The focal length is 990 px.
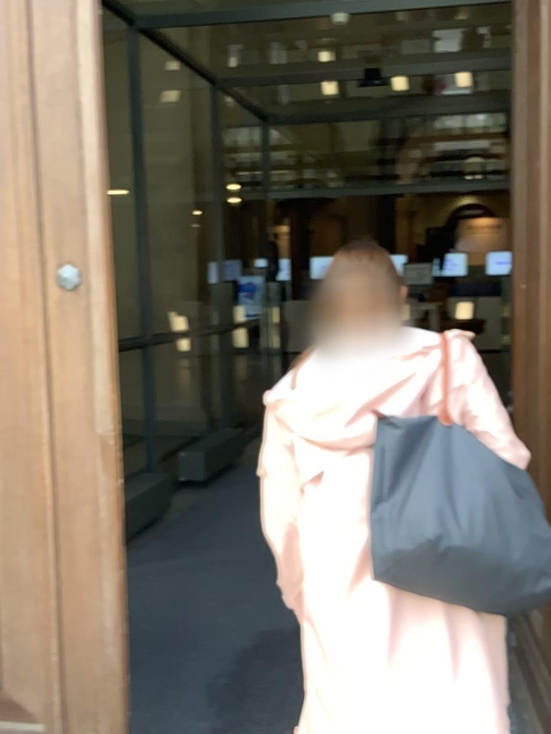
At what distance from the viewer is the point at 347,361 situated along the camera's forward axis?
1.96m

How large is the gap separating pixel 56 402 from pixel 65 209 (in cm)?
47

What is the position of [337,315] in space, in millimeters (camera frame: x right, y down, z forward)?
(131, -109, 2098)

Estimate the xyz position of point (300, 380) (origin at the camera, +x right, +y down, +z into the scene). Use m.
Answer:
(0.05, 0.03, 1.94)

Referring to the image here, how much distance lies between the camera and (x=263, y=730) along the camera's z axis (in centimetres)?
330

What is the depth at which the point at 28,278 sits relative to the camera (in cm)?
247

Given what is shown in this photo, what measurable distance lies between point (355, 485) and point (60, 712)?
47.4 inches

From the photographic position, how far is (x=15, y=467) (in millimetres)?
2517

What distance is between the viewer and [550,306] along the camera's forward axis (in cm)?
235

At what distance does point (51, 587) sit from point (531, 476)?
1.23 meters

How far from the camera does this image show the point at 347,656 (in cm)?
175

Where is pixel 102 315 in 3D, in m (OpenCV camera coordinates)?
(-0.42, -0.12, 2.43)

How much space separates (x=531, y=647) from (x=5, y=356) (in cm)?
151

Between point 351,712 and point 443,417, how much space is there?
0.56 m

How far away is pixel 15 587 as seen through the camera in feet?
8.36

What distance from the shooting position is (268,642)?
4.12 m

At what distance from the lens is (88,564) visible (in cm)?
249
